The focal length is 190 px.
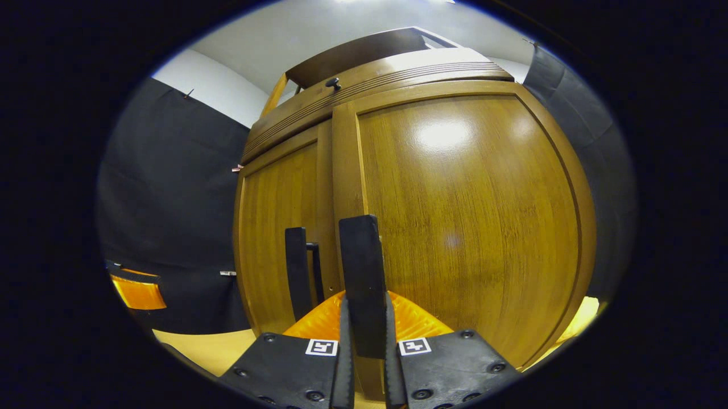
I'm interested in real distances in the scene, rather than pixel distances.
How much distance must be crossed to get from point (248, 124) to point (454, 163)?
6.199ft

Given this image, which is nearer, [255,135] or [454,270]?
[454,270]

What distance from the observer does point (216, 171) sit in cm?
77.6

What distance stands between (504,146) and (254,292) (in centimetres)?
41.8

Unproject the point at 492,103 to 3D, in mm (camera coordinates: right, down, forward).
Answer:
(136, -129, 127)

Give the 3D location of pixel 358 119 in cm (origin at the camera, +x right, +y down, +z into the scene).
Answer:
(-0.9, -12.3, 19.7)

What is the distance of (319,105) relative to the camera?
0.25 metres

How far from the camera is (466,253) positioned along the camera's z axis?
125 millimetres

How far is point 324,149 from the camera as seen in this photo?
218mm

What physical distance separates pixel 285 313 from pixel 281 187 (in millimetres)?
219

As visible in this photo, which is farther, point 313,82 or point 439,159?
point 313,82

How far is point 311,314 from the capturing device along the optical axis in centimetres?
9.4

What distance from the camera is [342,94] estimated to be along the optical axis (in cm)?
23.2

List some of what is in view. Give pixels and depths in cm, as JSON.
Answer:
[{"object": "dark vertical handle", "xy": [359, 267], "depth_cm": 12.0}]

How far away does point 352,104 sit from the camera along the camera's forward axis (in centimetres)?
20.7

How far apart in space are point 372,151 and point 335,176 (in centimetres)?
5.0

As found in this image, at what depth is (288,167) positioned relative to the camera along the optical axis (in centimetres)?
25.3

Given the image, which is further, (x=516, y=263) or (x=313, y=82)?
(x=313, y=82)
